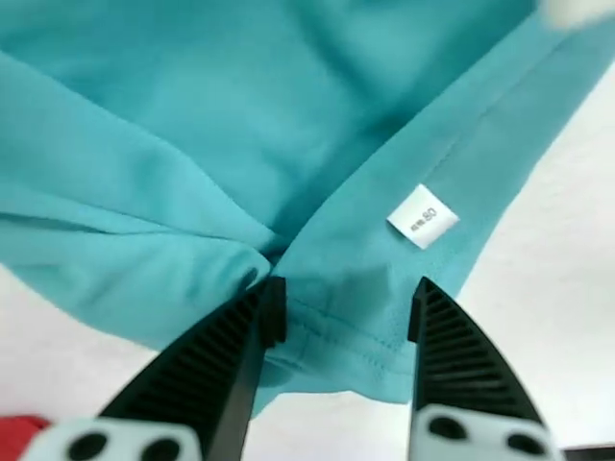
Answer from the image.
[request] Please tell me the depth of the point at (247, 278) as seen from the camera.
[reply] 14.5 centimeters
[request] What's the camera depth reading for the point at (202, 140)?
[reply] 12.9 centimeters
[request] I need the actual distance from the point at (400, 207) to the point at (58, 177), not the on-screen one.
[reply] 10.2 centimeters
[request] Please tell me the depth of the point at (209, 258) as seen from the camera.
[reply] 14.1 centimeters
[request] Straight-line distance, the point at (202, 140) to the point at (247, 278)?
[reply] 4.7 centimeters
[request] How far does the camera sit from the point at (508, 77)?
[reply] 12.4 centimeters
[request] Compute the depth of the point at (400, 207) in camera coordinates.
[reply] 13.8 centimeters
